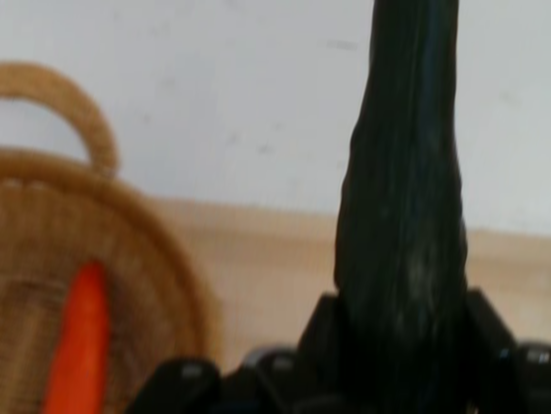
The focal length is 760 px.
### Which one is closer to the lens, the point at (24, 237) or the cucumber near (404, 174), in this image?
The cucumber near (404, 174)

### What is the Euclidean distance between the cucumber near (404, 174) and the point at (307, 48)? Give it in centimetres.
45.5 cm

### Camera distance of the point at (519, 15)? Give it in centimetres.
63.3 cm

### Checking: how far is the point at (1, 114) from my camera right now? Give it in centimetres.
55.9 cm

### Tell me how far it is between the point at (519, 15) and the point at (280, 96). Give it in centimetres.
21.5 cm

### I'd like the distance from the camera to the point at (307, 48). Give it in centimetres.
60.8 cm

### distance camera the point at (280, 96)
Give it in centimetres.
57.8 cm

